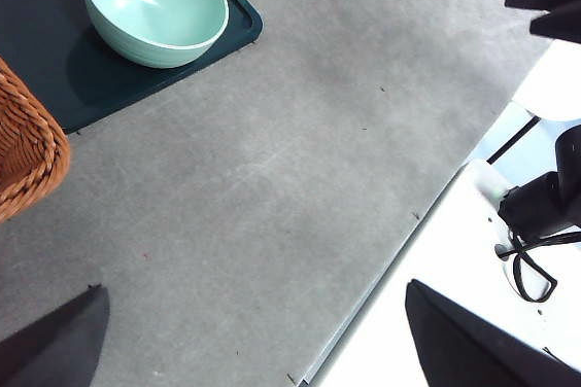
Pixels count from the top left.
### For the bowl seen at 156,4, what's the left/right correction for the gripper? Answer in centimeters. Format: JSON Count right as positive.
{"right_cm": -9.9}

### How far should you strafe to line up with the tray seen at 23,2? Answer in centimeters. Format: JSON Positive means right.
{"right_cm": -19.9}

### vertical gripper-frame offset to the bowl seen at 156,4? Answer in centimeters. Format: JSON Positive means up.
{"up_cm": 7.4}

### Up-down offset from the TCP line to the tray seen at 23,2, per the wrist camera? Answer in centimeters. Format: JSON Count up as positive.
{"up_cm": 7.5}

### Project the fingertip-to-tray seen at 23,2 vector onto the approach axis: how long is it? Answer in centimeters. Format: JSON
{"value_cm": 31.8}

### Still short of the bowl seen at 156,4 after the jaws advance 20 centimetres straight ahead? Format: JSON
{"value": true}

